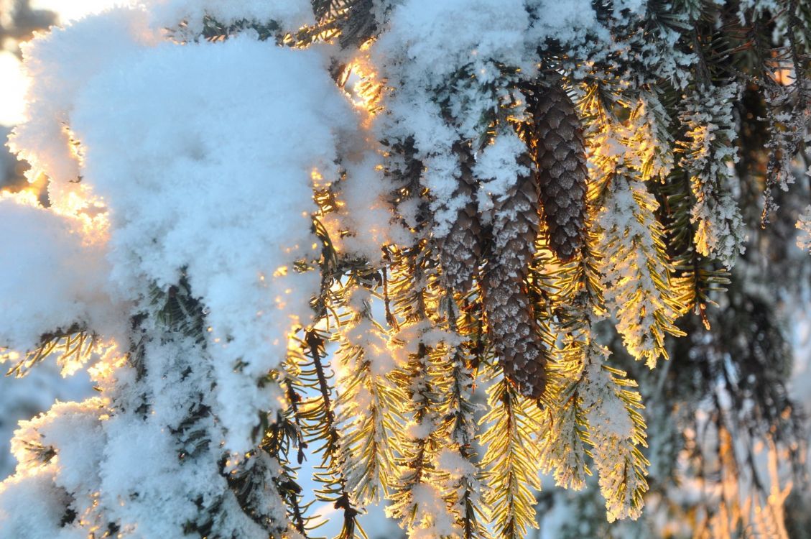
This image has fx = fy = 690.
Input: How far apart are the point at x=247, y=131 and the hanging pine cone at pixel x=513, y=287 in real space, point to point? Answer in centimetres.
Output: The straight-line distance between the point at x=247, y=131 and the hanging pine cone at pixel x=513, y=287 is 15.1 centimeters.
Input: How far apart are the point at x=306, y=380 and the point at x=294, y=229 in real space, point to point? Answer in centimetres.
Output: The straight-line distance between the point at x=306, y=380 and the point at x=294, y=229 is 10.1 centimeters.
Input: I want to know how far the point at x=247, y=131 is from the camera. Answer in centimetres.
Output: The camera is separated from the point at x=247, y=131 by 33.5 centimeters.
Input: Let me know the depth of the hanging pine cone at pixel x=513, y=287. Answer in centimetres.
Output: Seen from the camera, the hanging pine cone at pixel x=513, y=287 lies at a depth of 34.6 centimeters.
Input: Order the point at x=306, y=380 and the point at x=294, y=229 by distance to the camera: which is closest?
Output: In the comparison between the point at x=306, y=380 and the point at x=294, y=229, the closer to the camera is the point at x=294, y=229.
Input: From where this photo was taken, how far away is the point at x=455, y=409? Answer in centimetres.
Output: The estimated depth of the point at x=455, y=409 from the camera is 38.2 centimeters.
